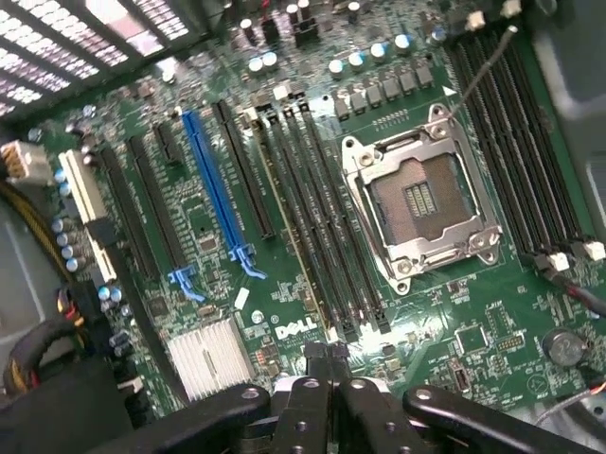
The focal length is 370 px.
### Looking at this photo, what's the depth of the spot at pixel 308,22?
0.218 meters

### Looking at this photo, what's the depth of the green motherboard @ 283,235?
0.236 meters

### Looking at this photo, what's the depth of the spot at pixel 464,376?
0.225 meters

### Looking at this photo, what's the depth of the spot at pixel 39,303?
0.225 meters

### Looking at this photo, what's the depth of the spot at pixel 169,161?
0.230 meters

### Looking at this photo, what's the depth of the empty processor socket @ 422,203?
0.226 meters

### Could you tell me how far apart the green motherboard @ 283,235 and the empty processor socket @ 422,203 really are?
0.088 meters

